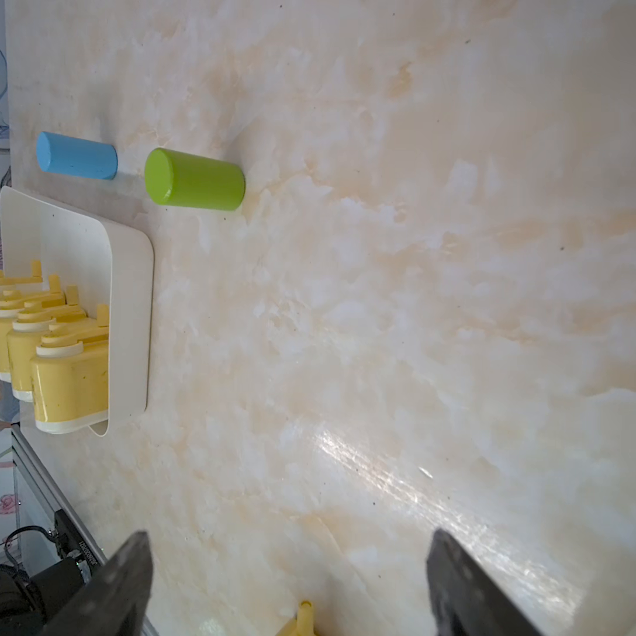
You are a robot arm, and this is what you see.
If this photo were flipped top-to-bottom, which side of the small blue cylinder at (65, 154) would the green cylinder at (186, 181) be on: left or right? Answer in JSON. -> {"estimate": "right"}
If the small blue cylinder at (65, 154) were turned to face the green cylinder at (186, 181), would it be facing to the left or right in the photo? Answer in JSON. -> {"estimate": "right"}
